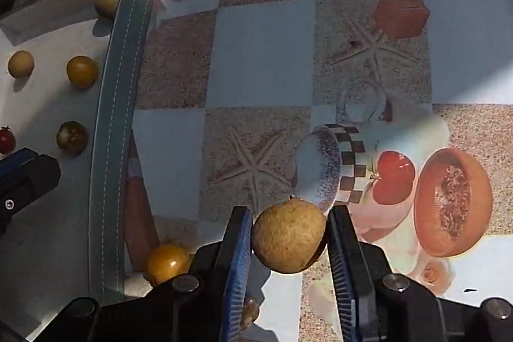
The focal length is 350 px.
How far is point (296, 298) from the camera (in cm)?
16.7
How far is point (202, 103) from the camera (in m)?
0.20
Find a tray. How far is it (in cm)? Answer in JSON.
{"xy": [62, 250], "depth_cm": 21.3}
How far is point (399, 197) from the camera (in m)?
0.16
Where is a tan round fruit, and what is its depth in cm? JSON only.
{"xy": [288, 232], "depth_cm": 11.0}
